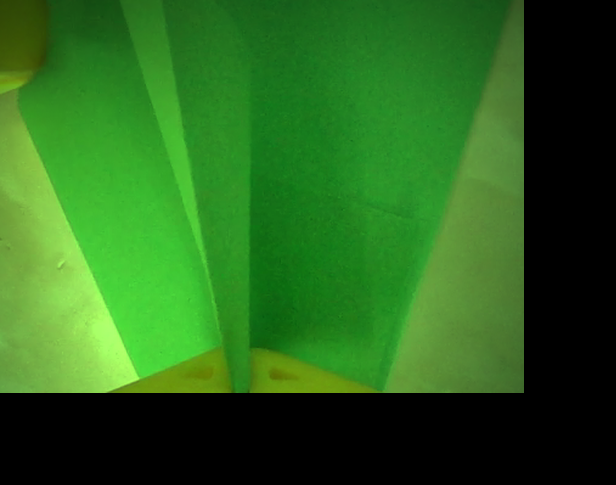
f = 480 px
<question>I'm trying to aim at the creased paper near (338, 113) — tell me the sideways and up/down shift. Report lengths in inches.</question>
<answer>0.7 right, 1.8 up</answer>
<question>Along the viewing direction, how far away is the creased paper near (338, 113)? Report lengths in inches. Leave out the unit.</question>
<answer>3.5</answer>
